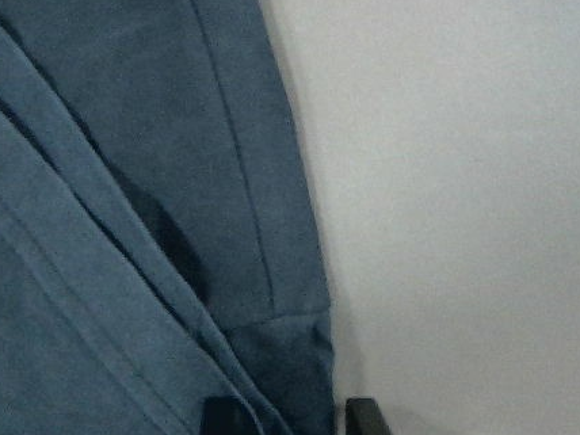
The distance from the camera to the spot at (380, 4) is 0.16 m.
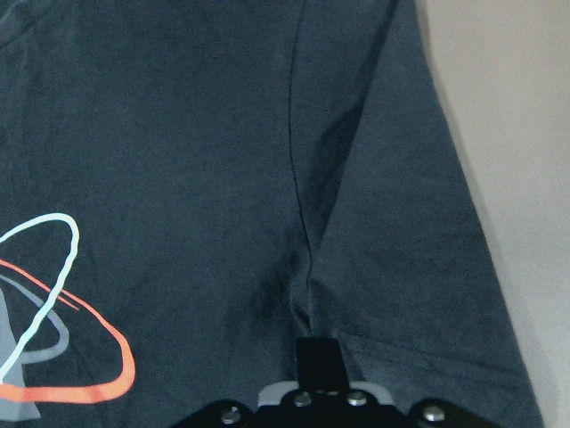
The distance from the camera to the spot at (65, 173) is 0.22 m.
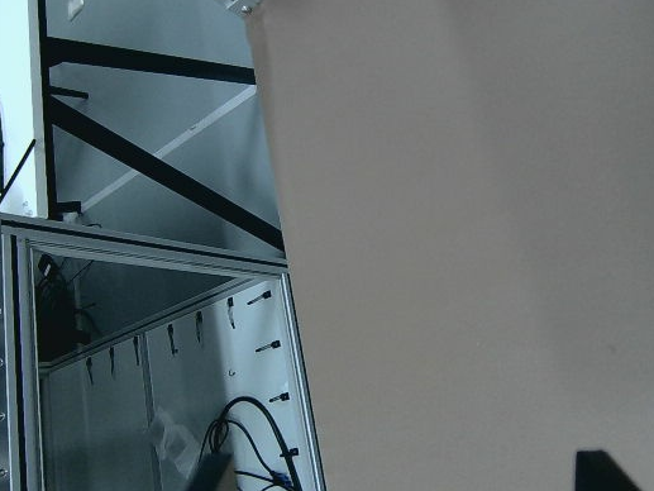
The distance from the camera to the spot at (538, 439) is 0.41 m.
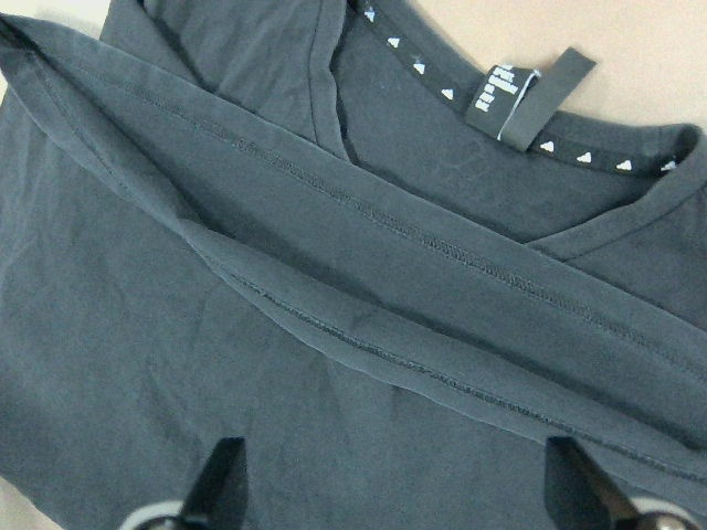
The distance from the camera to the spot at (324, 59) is 0.29 m.
